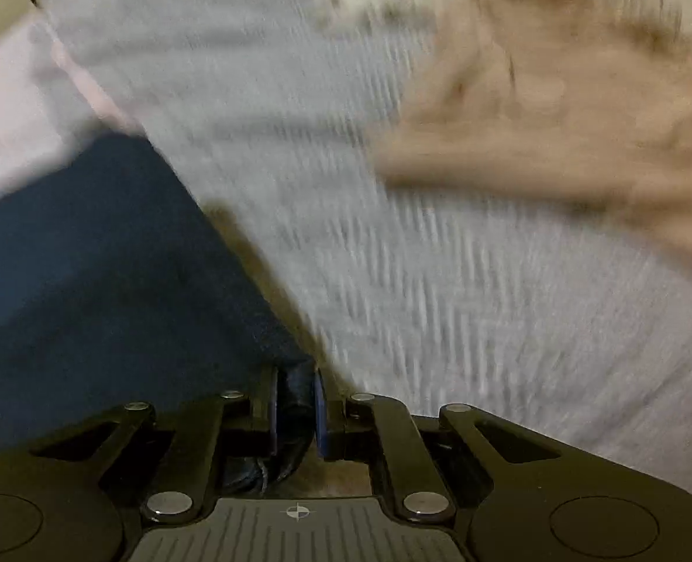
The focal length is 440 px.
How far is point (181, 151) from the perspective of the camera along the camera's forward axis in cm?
29.6

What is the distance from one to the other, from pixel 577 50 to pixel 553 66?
0.101 ft

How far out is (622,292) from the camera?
0.166 m

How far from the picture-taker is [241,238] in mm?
235

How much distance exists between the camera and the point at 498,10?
25.4 cm

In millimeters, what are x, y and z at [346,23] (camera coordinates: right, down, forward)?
(5, -222, 330)

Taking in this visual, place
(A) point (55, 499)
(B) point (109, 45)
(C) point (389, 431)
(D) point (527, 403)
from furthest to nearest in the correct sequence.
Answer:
(B) point (109, 45) > (D) point (527, 403) > (C) point (389, 431) > (A) point (55, 499)

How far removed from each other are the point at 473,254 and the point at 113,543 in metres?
0.173

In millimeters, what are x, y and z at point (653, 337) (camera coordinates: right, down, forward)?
(134, 25, 154)

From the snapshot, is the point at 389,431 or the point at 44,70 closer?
the point at 389,431

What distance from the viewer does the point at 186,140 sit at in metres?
0.301

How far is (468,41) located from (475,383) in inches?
8.37

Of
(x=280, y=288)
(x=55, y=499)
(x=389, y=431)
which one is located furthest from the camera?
(x=280, y=288)

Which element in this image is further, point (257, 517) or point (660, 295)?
point (660, 295)

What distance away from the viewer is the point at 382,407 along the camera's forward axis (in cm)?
9.0

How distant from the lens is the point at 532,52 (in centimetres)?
23.1

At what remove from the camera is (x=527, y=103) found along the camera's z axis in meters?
0.214

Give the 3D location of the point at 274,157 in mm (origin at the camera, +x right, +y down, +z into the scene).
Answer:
(-44, -77, 263)

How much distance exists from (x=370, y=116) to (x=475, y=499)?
0.798 feet

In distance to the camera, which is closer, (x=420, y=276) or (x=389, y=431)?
(x=389, y=431)

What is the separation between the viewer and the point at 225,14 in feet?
1.261

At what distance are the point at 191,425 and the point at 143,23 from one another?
503 mm
